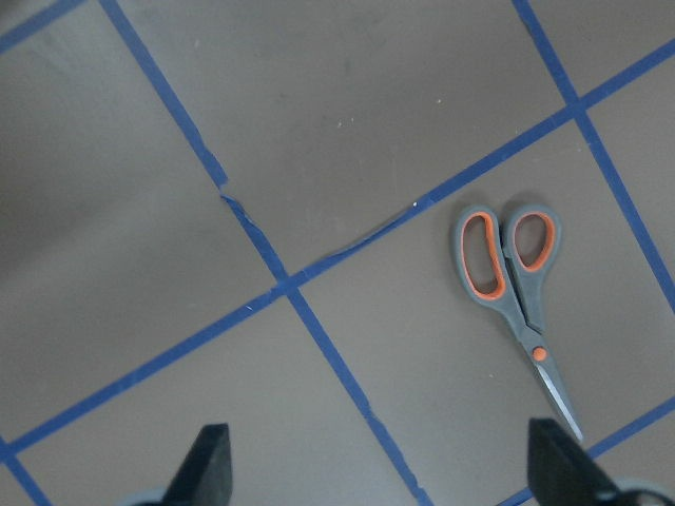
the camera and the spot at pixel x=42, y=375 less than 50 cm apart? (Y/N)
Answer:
Y
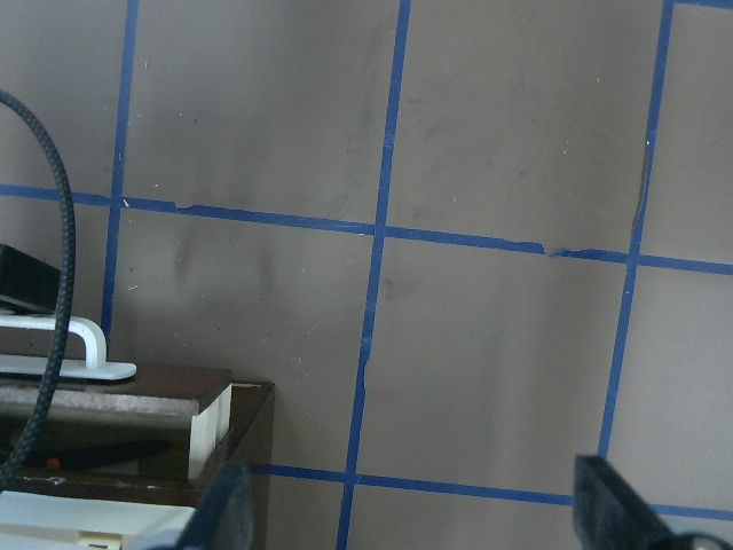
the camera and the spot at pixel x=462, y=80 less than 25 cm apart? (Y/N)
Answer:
N
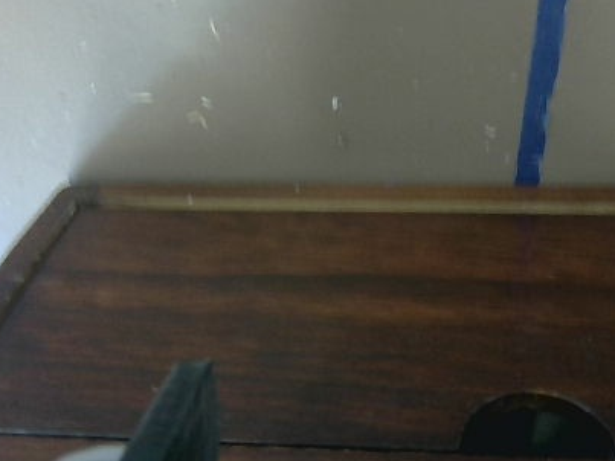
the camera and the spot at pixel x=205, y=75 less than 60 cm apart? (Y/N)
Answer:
Y
